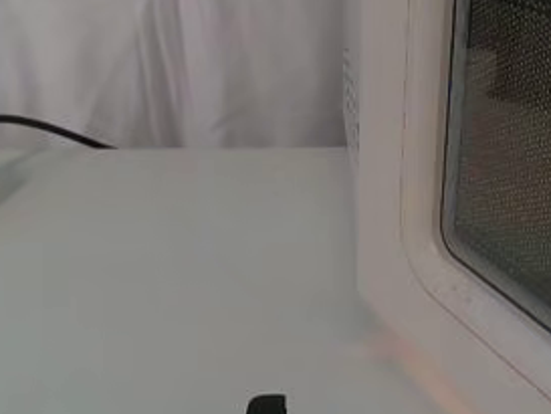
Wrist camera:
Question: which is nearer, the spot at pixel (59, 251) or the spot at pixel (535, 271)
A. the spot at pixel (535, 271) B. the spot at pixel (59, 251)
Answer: A

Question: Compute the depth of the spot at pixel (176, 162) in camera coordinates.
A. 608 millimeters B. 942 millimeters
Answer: A

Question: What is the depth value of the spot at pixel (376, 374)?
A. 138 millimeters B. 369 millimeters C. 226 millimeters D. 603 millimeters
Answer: B

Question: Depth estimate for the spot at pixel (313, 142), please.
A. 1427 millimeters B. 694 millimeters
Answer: B

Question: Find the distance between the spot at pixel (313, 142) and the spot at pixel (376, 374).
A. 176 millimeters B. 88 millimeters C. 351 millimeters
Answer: C

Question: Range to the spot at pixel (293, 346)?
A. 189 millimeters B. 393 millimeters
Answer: B

